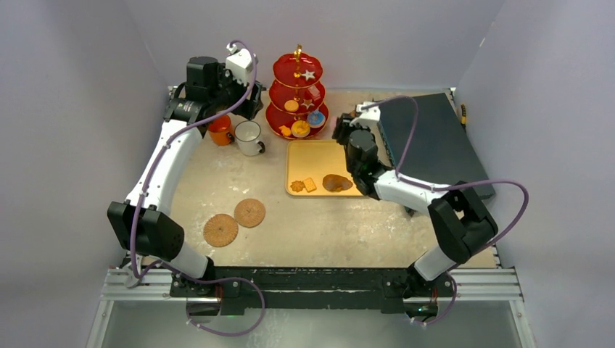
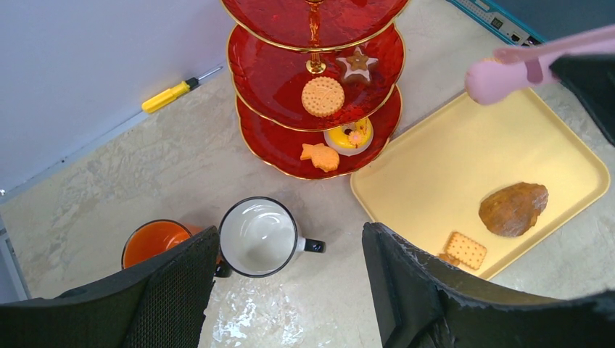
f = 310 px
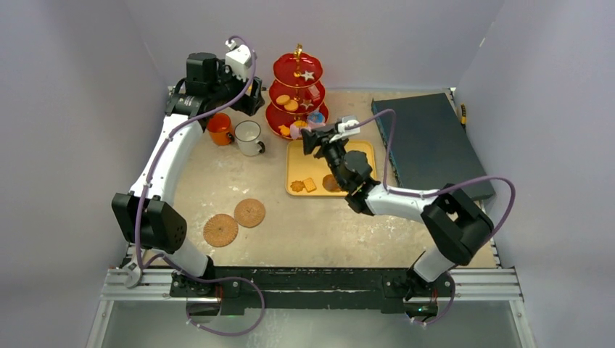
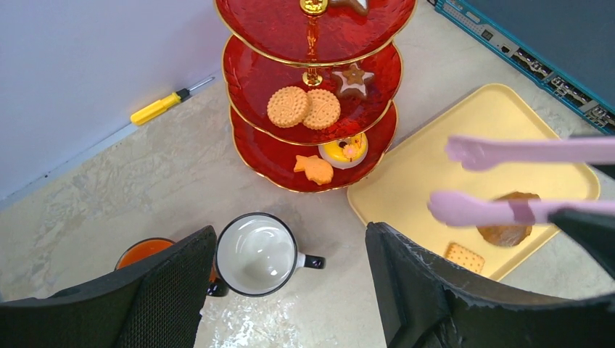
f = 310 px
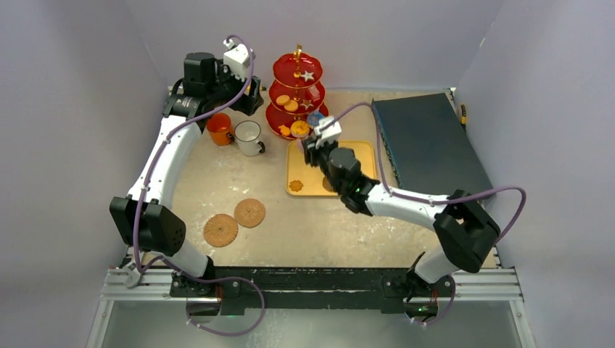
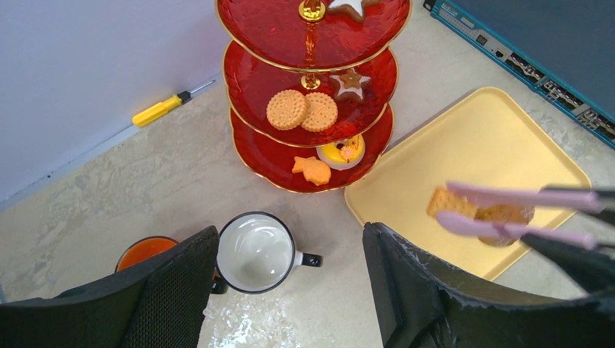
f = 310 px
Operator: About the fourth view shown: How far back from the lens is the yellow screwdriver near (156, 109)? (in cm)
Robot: 48.3
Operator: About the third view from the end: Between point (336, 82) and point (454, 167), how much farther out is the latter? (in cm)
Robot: 9.4
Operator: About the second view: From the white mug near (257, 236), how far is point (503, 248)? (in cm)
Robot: 33.1
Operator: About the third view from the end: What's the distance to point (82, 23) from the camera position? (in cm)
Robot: 34.6
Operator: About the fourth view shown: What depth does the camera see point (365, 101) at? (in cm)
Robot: 34.5
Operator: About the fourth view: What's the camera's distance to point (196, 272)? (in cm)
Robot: 12.1
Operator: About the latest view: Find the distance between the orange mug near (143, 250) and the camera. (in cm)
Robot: 36.1
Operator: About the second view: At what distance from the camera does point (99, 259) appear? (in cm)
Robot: 44.1
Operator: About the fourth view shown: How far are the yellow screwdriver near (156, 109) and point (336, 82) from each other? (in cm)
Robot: 30.1
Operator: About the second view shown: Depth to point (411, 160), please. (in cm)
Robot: 44.8
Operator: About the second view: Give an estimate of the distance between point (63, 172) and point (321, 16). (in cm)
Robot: 46.9
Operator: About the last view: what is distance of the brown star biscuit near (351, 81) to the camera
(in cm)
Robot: 35.8
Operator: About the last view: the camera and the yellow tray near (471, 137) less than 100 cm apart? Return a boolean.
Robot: true
